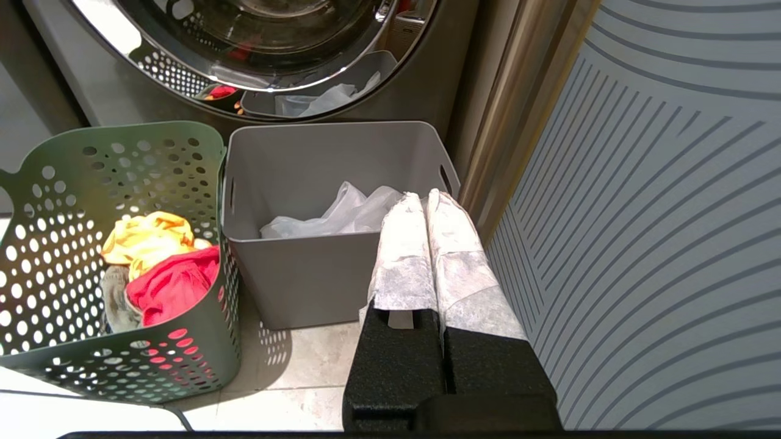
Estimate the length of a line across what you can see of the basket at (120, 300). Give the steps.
Real span: about 41.7 cm
Endpoints: (120, 126), (120, 402)
Apparent span = 402 - 126 = 276 px
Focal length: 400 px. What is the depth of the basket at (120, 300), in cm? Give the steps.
Distance from the camera = focal length * real span / apparent span = 400 * 41.7 / 276 = 60.4 cm
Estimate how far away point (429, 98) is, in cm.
71.1
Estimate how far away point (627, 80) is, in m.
0.250
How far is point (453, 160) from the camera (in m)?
0.821
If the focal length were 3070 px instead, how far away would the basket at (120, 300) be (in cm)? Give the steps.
Distance from the camera = focal length * real span / apparent span = 3070 * 41.7 / 276 = 463.8 cm
